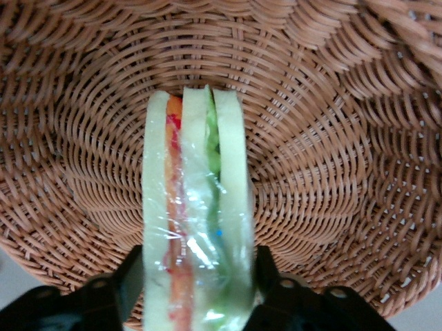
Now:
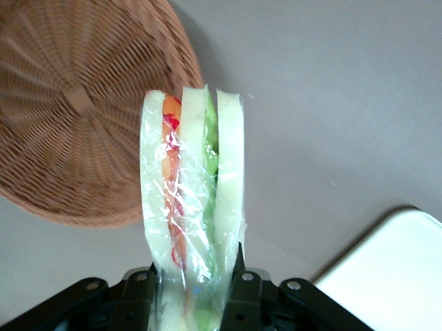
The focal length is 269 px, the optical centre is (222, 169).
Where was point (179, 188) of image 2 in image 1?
moved
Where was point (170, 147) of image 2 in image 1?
moved
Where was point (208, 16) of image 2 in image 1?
out of view
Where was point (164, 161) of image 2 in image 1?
moved
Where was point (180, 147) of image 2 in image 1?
moved
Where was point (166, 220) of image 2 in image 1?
moved
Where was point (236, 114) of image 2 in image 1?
moved
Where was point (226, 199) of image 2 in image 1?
moved
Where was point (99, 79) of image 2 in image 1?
hidden
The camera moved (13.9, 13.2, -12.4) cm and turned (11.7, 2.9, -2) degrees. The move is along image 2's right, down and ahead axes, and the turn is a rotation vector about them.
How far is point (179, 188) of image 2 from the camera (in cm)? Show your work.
Match in image 1: it moved, so can't triangulate
Depth by eye ~ 11.2 cm
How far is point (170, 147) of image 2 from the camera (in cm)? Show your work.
Match in image 1: it moved, so can't triangulate
Depth by eye ~ 11.3 cm
